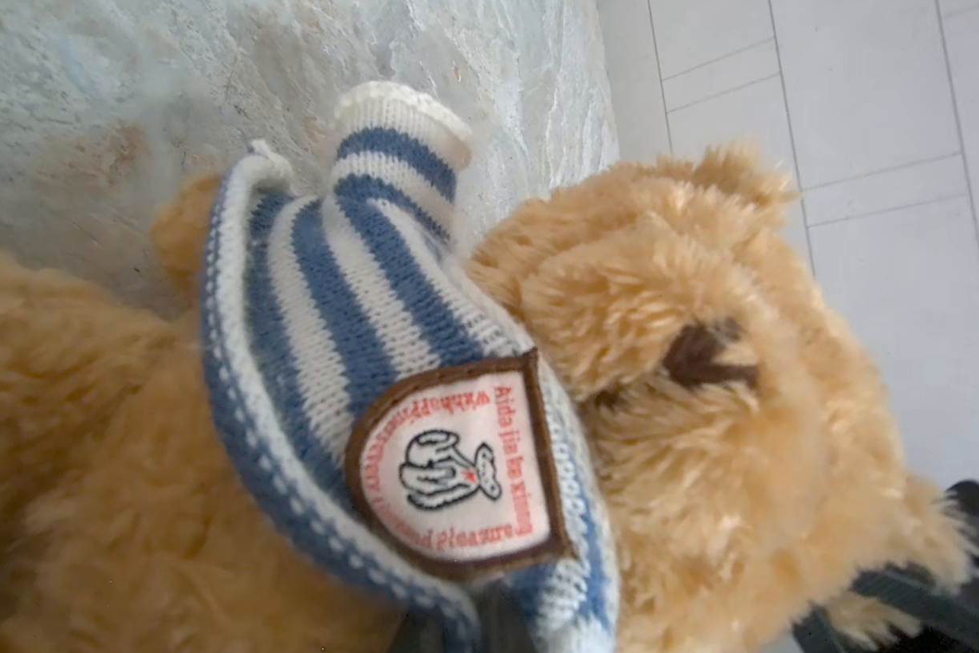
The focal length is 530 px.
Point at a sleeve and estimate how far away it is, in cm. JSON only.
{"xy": [403, 143], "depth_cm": 12.6}
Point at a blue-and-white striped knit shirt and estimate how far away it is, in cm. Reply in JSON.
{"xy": [345, 303], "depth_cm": 9.3}
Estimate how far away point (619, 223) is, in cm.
12.1
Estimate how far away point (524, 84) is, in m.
0.418
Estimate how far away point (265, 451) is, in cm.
7.7
